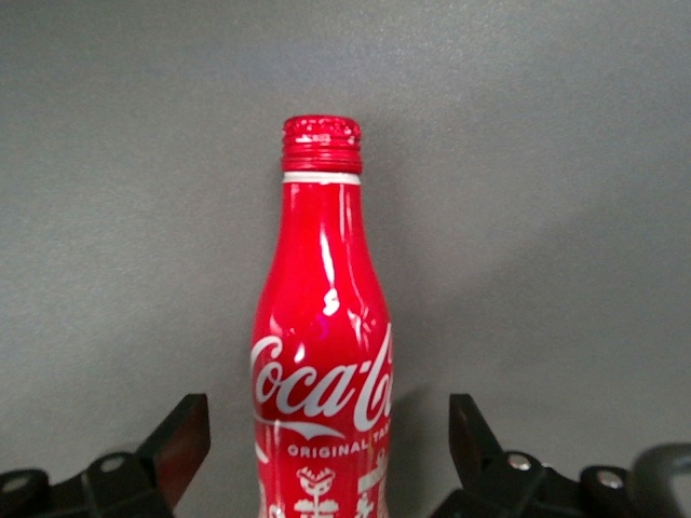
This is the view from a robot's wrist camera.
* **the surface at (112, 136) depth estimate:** 166 millimetres
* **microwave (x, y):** can't see any microwave
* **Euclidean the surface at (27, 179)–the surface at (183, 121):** 67 millimetres
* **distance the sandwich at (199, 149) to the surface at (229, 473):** not visible
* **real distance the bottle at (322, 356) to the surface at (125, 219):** 104 millimetres
